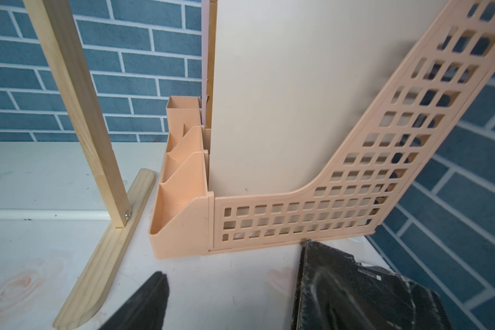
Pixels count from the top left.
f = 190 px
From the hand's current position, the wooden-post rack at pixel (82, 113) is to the left.
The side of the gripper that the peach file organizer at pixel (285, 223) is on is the right.
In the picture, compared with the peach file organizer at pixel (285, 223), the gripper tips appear lower.
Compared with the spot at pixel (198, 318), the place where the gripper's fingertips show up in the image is higher.
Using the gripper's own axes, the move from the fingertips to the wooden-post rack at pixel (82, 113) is 14.2 cm to the left, 5.7 cm up and 10.8 cm forward.
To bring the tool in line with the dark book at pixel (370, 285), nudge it right.
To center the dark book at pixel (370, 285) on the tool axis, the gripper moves 14.7 cm to the right and 11.0 cm down.
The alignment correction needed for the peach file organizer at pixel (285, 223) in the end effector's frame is 5.9 cm to the right and 7.3 cm down.
